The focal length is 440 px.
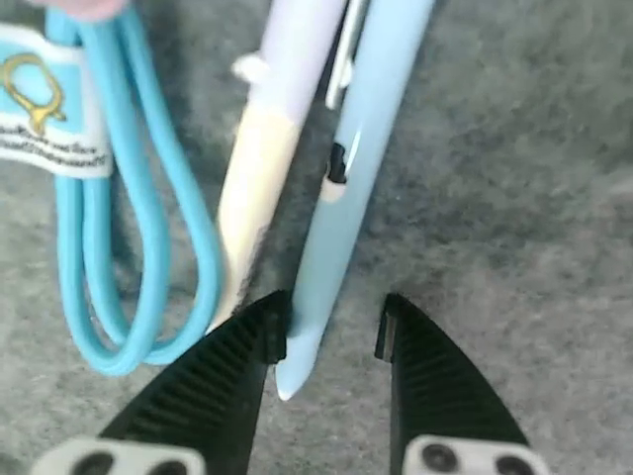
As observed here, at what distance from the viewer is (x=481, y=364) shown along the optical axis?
137 mm

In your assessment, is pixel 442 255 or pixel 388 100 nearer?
pixel 388 100

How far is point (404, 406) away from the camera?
0.089 m

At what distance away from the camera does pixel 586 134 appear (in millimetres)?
102

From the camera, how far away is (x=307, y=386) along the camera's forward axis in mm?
143

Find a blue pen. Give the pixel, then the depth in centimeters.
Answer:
[361,148], 10.2 centimeters

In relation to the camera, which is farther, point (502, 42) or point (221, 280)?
point (221, 280)

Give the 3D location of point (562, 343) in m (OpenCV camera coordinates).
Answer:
(0.069, 0.031, 0.131)

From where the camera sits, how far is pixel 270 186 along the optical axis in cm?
10.6

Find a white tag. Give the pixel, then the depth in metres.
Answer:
[44,119], 0.103 metres

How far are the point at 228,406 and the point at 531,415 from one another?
0.105 meters

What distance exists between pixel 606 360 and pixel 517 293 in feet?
0.127

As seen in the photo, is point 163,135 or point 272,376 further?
point 272,376

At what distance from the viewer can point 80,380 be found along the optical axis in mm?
144

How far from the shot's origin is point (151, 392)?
90mm

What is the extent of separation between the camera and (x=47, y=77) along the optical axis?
0.099m

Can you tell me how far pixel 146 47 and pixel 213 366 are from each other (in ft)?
0.234

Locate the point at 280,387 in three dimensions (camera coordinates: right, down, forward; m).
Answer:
(-0.014, 0.047, 0.141)

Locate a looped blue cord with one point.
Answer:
[155, 248]

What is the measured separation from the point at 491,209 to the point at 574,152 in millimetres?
22
